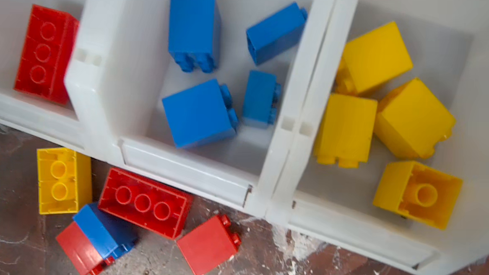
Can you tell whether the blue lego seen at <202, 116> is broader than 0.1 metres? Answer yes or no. No.
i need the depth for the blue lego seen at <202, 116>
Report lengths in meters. The blue lego seen at <202, 116> lies at roughly 0.183 metres from the camera.
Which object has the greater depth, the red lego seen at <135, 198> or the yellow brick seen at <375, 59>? Given the red lego seen at <135, 198> and the yellow brick seen at <375, 59>, the farther one from the lens is the red lego.
